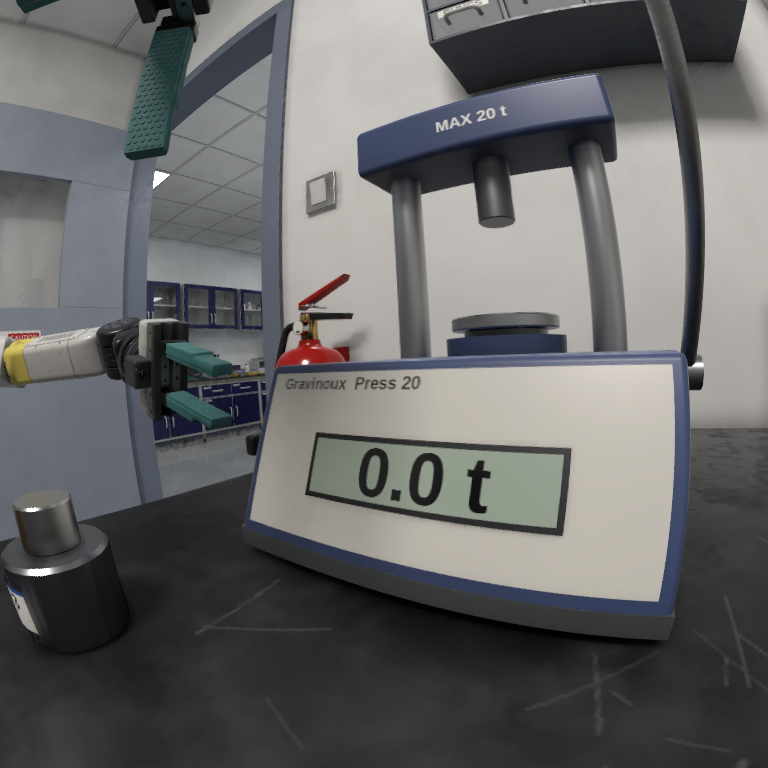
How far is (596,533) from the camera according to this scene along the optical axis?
134 millimetres

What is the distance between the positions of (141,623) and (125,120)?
2356 millimetres

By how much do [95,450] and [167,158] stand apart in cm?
266.7

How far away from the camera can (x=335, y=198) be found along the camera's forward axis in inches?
31.26

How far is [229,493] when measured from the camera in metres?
0.357

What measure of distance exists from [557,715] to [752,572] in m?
0.148

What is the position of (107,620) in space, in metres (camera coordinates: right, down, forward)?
(-0.126, 0.108, 0.128)

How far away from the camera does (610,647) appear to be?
0.121 m

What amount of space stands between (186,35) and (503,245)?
0.569 meters

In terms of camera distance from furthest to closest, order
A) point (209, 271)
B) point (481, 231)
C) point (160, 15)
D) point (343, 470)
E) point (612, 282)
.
point (209, 271), point (160, 15), point (481, 231), point (612, 282), point (343, 470)

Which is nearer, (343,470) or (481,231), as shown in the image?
(343,470)

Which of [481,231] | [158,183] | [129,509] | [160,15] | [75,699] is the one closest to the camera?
[75,699]

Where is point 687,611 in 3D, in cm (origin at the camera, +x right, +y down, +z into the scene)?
(14.2, 10.6, 12.6)

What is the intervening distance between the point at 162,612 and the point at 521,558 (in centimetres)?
17.6

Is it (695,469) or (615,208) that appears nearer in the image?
(695,469)

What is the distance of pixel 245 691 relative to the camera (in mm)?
114

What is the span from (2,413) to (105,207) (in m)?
0.954

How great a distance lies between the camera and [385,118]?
718 millimetres

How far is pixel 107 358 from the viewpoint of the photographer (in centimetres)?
46.0

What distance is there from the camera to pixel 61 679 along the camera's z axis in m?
0.093

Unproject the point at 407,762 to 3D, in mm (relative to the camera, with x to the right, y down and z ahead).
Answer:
(7, 116, 83)

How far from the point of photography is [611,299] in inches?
10.01

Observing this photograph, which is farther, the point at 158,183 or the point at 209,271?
the point at 209,271
